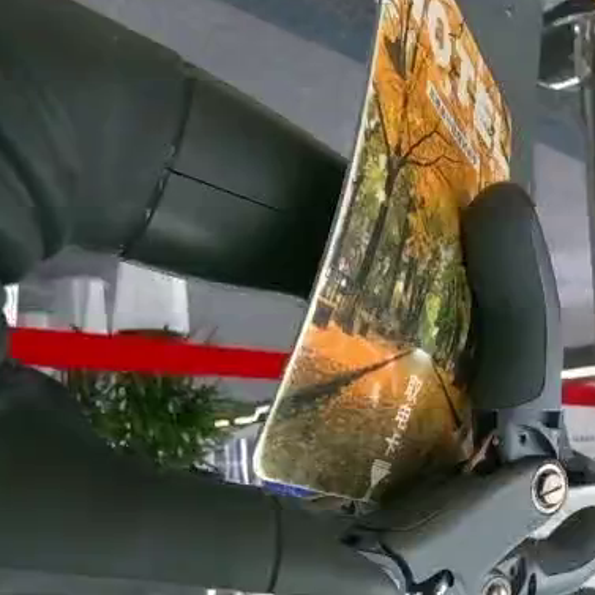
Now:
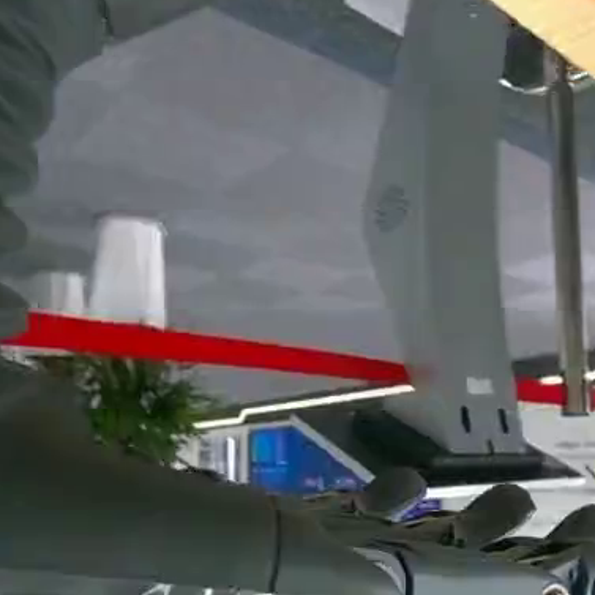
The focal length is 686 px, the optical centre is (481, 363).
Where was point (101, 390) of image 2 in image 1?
[128, 396]
